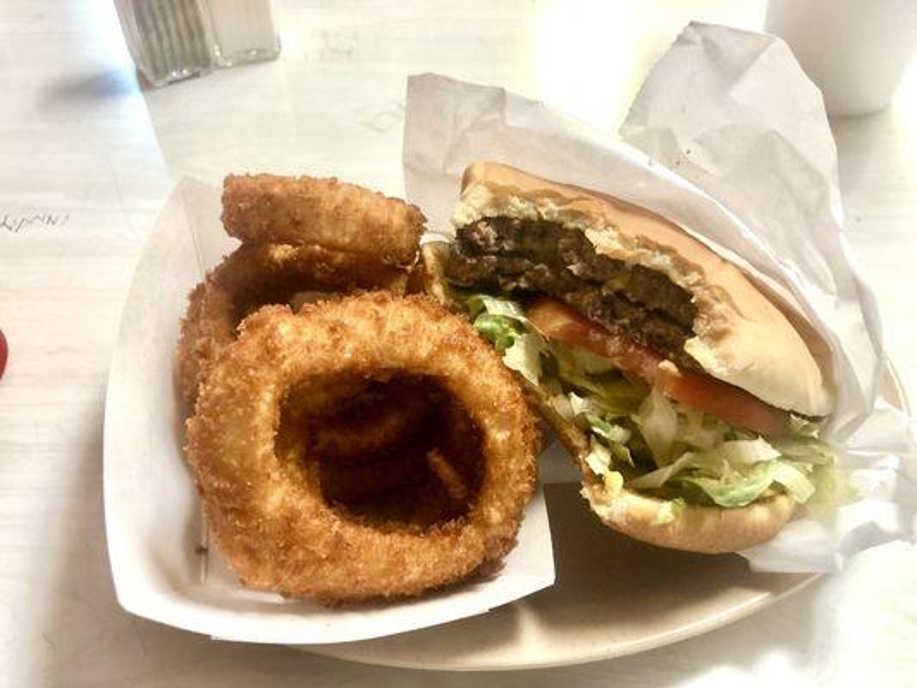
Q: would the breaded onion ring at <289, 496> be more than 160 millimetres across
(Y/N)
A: N
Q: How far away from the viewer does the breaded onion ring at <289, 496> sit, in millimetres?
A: ~356 millimetres
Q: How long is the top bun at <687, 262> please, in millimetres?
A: ~109 millimetres
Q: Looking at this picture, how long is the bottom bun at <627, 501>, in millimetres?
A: ~107 millimetres
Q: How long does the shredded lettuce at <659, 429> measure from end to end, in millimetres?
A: ~114 millimetres
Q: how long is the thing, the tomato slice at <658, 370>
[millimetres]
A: ~74 millimetres
